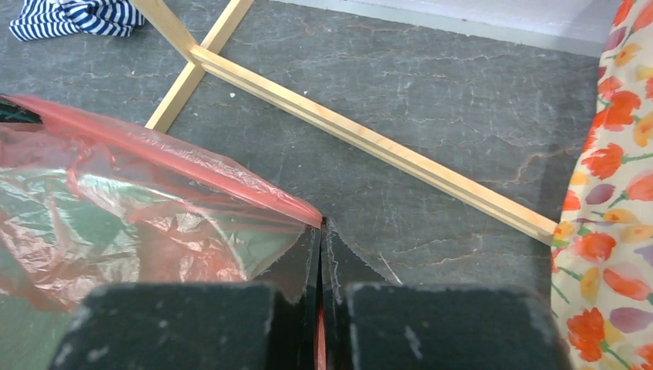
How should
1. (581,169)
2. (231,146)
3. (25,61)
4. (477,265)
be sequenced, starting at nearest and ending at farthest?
1. (581,169)
2. (477,265)
3. (231,146)
4. (25,61)

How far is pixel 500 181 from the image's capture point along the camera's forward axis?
0.370 m

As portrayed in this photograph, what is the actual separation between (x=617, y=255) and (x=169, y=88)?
51.6 cm

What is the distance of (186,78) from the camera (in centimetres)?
42.7

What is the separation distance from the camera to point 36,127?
0.670ft

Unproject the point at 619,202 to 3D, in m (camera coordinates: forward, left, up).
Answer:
(0.262, -0.234, -0.013)

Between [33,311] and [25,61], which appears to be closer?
[33,311]

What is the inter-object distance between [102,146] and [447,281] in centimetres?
33.5

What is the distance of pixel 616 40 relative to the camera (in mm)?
299

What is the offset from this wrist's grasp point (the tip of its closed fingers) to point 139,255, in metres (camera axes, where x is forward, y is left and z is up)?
(0.078, 0.126, -0.031)

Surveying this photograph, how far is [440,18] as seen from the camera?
0.421 meters

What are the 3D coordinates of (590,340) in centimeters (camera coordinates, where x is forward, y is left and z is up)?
(25.1, -20.2, -11.7)

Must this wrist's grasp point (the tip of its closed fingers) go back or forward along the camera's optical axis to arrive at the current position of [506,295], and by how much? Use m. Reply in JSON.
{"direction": "back", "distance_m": 0.117}

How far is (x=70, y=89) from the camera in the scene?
47.6 centimetres

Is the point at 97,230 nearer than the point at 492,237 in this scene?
Yes

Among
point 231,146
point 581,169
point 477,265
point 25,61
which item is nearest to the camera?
point 581,169

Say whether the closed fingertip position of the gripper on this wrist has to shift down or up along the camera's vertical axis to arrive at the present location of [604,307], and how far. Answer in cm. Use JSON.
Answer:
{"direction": "down", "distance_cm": 7.3}

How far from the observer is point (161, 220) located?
0.724ft

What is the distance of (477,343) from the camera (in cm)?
2.9

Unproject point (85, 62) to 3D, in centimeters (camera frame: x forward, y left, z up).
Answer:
(48.2, 35.0, 18.0)

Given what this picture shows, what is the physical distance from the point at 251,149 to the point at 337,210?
133 mm

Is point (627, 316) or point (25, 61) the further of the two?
point (25, 61)

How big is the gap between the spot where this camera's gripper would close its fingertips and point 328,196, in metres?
0.244

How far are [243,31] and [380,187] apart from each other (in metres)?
0.286

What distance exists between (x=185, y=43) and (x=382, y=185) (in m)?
0.290

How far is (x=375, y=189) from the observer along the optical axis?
38.8 centimetres

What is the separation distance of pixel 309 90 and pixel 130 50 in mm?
275
